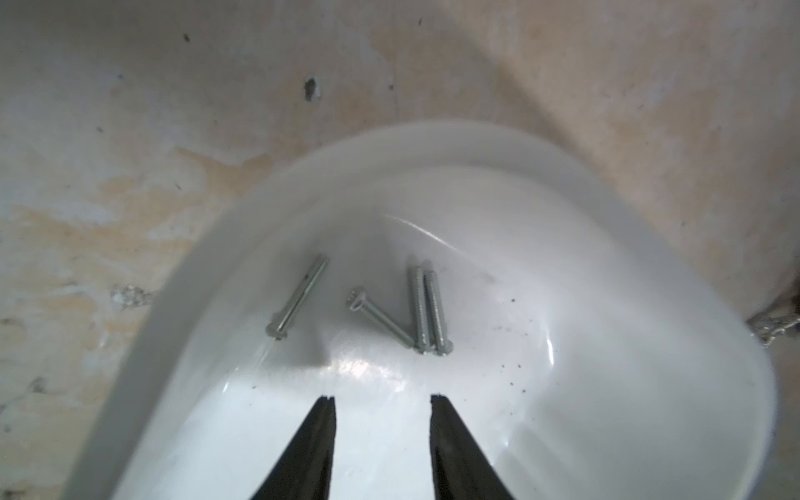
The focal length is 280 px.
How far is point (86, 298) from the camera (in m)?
0.089
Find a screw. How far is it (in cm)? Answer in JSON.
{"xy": [281, 321], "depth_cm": 10.2}
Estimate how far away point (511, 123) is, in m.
0.109
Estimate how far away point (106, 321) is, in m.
0.091
